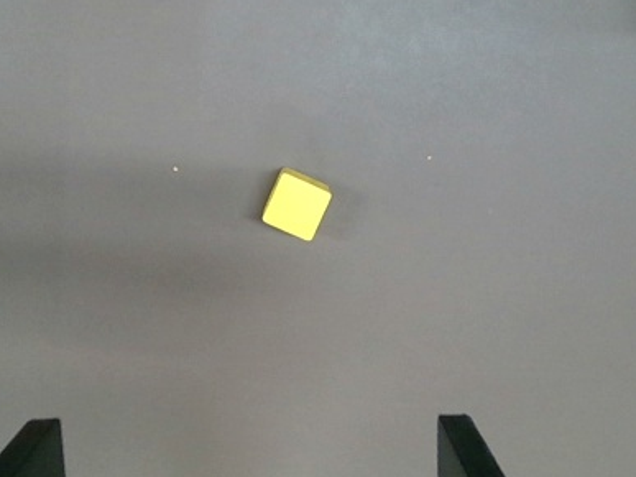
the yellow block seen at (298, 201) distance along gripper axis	41.0 cm
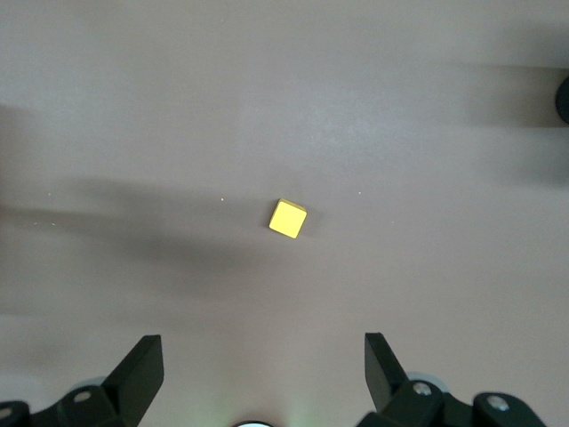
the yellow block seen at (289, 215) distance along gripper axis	40.9 cm
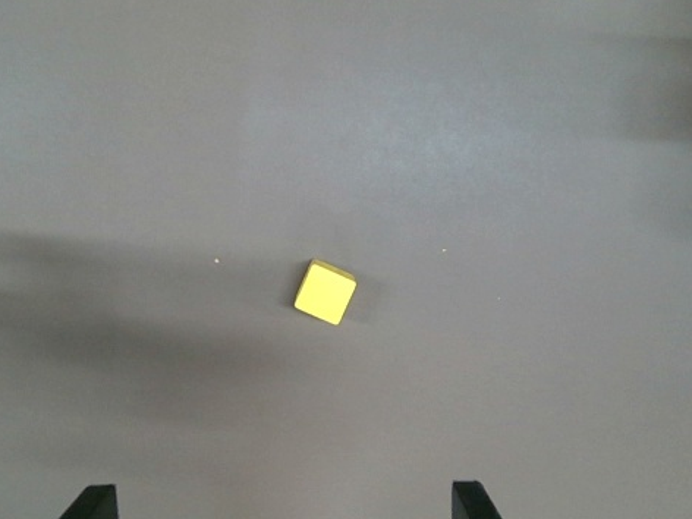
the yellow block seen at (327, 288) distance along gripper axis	40.9 cm
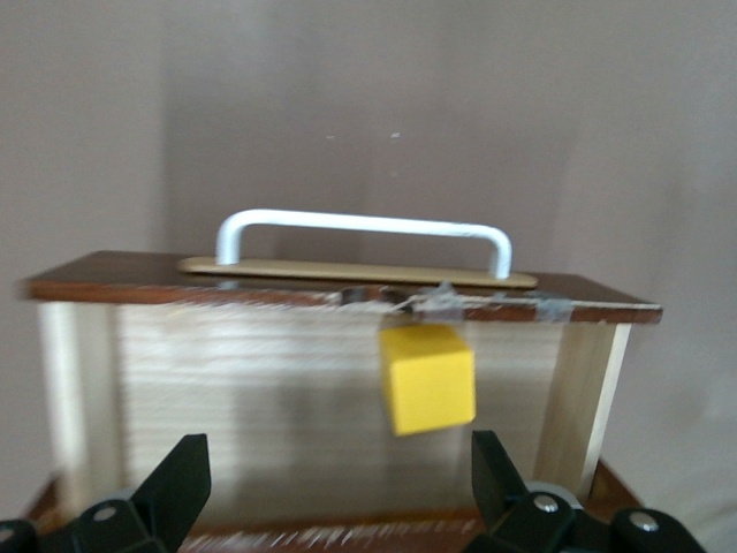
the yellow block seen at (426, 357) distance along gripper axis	7.3 cm
